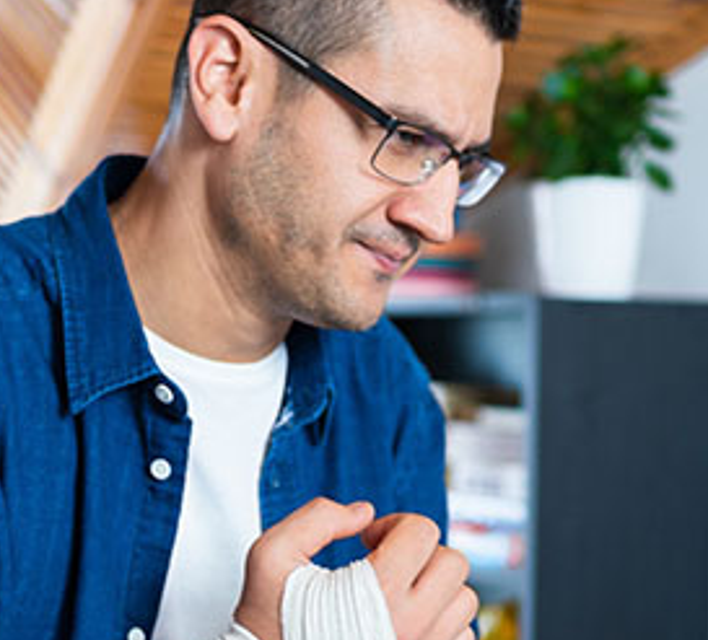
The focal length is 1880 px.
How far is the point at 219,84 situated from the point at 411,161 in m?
0.17

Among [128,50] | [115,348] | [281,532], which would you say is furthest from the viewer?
[128,50]

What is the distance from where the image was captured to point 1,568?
4.66 feet

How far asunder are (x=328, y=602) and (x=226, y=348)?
394mm

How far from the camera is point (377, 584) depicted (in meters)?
1.25

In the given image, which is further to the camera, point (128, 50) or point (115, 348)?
point (128, 50)

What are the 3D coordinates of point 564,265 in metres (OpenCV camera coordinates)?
(0.36, -0.09, 3.25)

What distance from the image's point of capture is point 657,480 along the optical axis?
327cm

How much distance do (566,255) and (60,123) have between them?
963 millimetres

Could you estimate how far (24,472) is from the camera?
1.43m

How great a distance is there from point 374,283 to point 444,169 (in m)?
0.11

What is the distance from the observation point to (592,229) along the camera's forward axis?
10.6 feet

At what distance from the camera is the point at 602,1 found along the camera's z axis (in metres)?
3.32

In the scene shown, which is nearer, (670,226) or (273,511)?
(273,511)

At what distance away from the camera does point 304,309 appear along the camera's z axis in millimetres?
1530

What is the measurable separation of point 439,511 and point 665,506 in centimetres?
160

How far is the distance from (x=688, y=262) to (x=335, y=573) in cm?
232

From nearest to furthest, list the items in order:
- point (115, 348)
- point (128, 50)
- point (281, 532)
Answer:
point (281, 532) → point (115, 348) → point (128, 50)

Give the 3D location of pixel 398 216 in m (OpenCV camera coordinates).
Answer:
(0.04, -0.08, 1.51)

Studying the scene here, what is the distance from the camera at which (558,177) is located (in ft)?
10.7

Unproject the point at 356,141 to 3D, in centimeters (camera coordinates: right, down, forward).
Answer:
(0, -14, 150)

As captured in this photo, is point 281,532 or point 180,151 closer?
point 281,532

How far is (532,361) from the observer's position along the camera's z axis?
10.4ft
